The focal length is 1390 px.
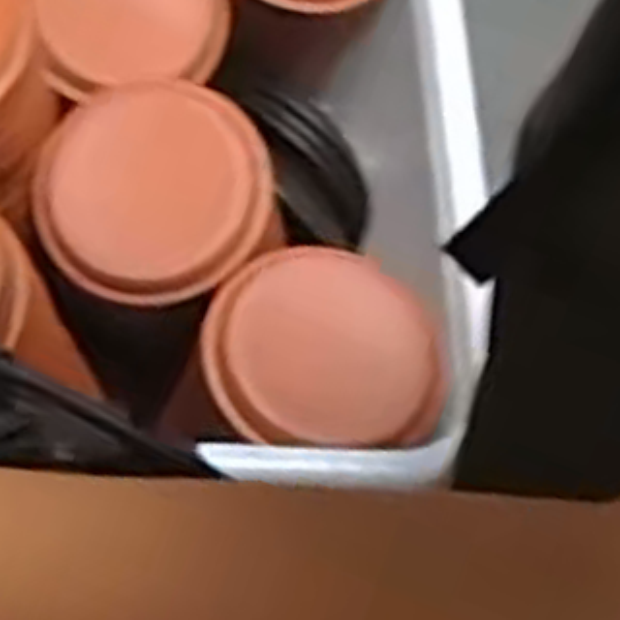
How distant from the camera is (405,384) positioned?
98.9 cm

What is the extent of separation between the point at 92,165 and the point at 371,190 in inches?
12.60

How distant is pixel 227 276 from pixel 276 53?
36.8 centimetres

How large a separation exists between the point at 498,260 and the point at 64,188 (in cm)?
46.8

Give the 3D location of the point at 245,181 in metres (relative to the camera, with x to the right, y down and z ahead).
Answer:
(-0.047, -0.091, 1.001)

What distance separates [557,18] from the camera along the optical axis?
6.192 feet

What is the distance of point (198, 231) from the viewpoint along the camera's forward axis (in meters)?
0.99

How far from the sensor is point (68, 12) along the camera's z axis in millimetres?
1081

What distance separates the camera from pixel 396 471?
0.91m

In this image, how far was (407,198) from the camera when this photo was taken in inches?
48.28

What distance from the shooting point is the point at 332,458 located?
91.4cm

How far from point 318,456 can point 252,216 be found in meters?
0.19

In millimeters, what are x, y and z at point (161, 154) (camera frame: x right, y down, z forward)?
(-107, -112, 1003)

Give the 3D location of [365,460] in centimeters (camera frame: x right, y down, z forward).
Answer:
(3.6, 9.8, 91.0)

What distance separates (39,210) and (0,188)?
0.03 meters

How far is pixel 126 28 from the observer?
109.5 centimetres

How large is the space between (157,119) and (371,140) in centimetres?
28.3

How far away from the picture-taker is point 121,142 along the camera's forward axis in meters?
1.01
